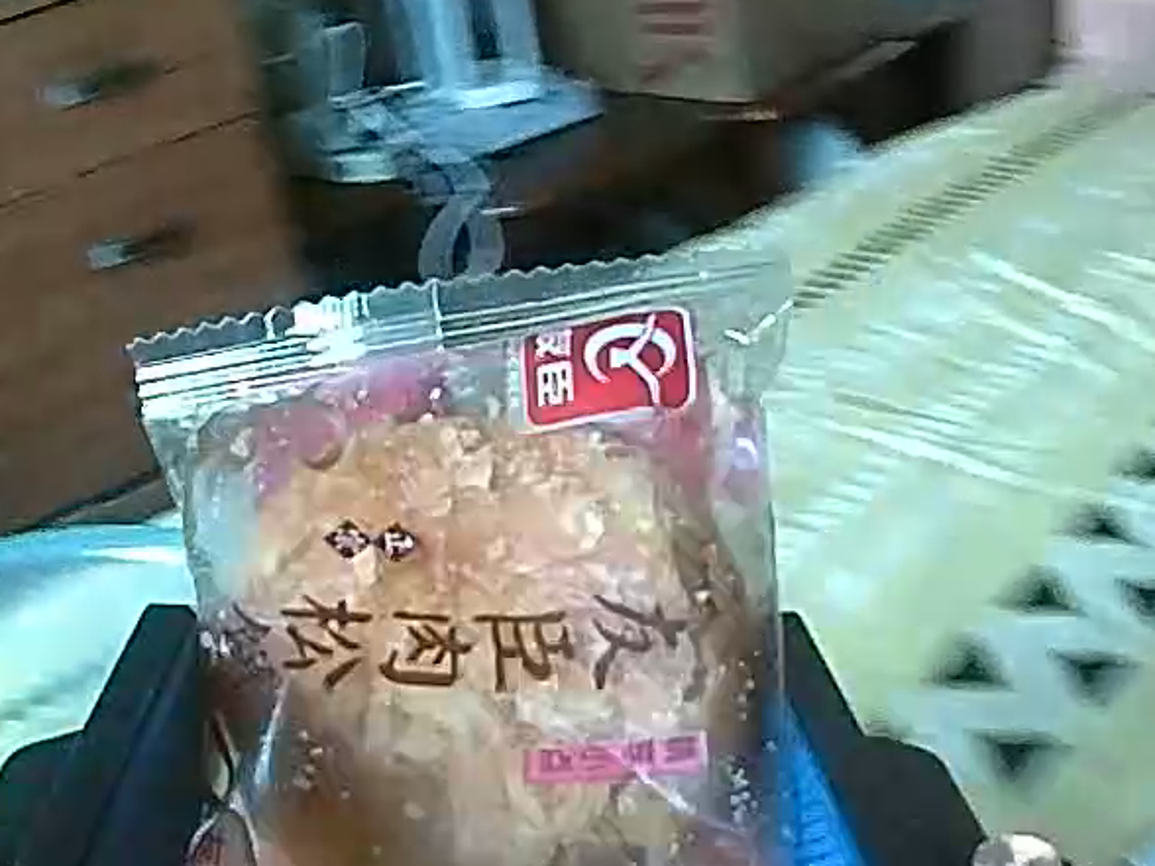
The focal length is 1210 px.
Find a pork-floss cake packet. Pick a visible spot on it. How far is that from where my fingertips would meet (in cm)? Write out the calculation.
Where the fingertips would meet: at (487, 665), depth ≈ 12.9 cm
Pork-floss cake packet: at (472, 696), depth ≈ 10.0 cm
Forward = object depth - fingertip depth = 10.0 - 12.9 = -2.9 cm
Right of the fingertips ≈ -0.1 cm
Down from the fingertips ≈ -0.5 cm
Distance = √(forward² + right² + down²) = √((-2.9)² + (-0.1)² + (-0.5)²) = 2.9 cm
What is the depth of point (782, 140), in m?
1.71
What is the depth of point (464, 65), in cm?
155.5
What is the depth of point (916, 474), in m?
0.69
